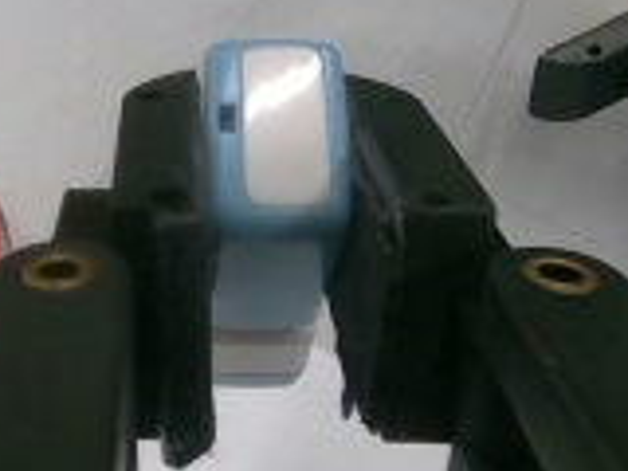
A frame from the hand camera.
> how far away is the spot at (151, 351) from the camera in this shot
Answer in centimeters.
about 8.5 centimeters
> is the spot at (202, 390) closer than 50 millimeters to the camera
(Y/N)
N
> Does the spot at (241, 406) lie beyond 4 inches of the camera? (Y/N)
Y
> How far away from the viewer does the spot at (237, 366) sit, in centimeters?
about 11.8 centimeters
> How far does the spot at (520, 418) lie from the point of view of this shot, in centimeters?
about 7.4 centimeters
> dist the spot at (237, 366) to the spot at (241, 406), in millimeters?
about 103 millimeters
